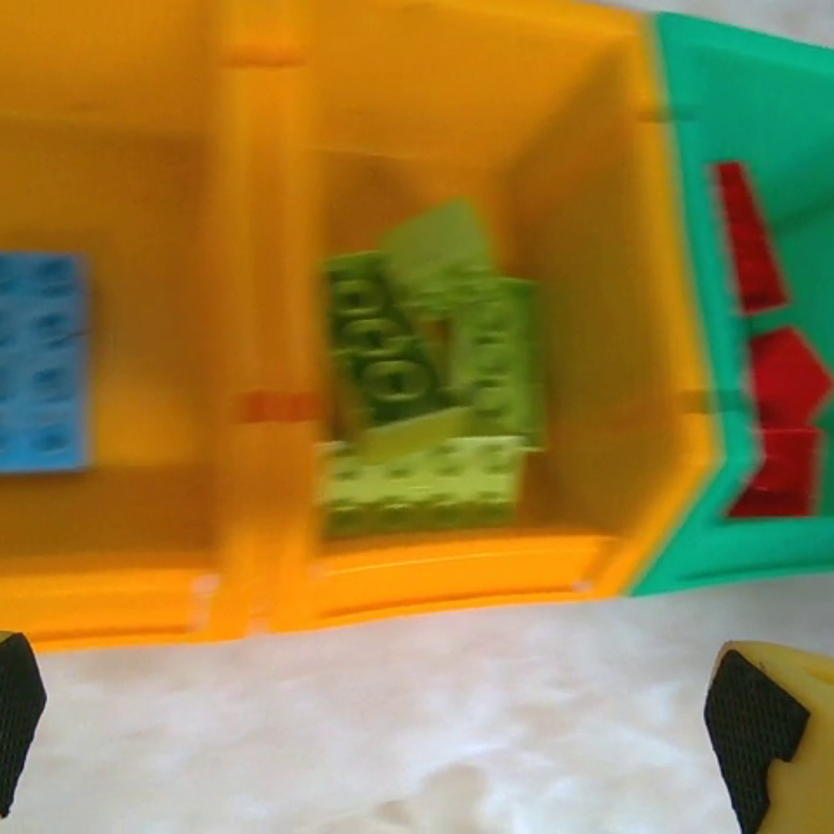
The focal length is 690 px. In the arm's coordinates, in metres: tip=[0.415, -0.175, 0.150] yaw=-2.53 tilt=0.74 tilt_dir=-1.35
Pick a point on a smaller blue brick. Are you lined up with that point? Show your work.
Smaller blue brick: at (23, 416)
Going straight down, the gripper lands at: (253, 623)
Gap right in the image ≈ -0.064 m
Gap up in the image ≈ 0.056 m
Image right, in the arm's axes = (cos(yaw), sin(yaw)) = (cos(-2.53), sin(-2.53)) = (-0.819, -0.574)
Image up, in the arm's axes = (-sin(yaw), cos(yaw)) = (0.574, -0.819)
Move = gap right · image right + gap up · image up = -0.064 · (-0.819, -0.574) + 0.056 · (0.574, -0.819) = (0.085, -0.009) m
Goal = tip + move = (0.415, -0.175) + (0.085, -0.009) = (0.500, -0.184) m
Length of the move = √(0.085² + (-0.009)²) = 0.085 m
Lined up (within 0.02 m)? 0.085 ≥ 0.02, so no
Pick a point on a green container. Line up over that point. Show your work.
Green container: at (831, 131)
Going straight down, the gripper lands at: (253, 623)
Gap right in the image ≈ 0.219 m
Gap up in the image ≈ 0.186 m
Image right, in the arm's axes = (cos(yaw), sin(yaw)) = (cos(-2.53), sin(-2.53)) = (-0.819, -0.574)
Image up, in the arm's axes = (-sin(yaw), cos(yaw)) = (0.574, -0.819)
Move = gap right · image right + gap up · image up = 0.219 · (-0.819, -0.574) + 0.186 · (0.574, -0.819) = (-0.073, -0.278) m
Goal = tip + move = (0.415, -0.175) + (-0.073, -0.278) = (0.342, -0.453) m
Length of the move = √((-0.073)² + (-0.278)²) = 0.287 m
Lined up before moving (within 0.02 m)? 0.287 ≥ 0.02, so no
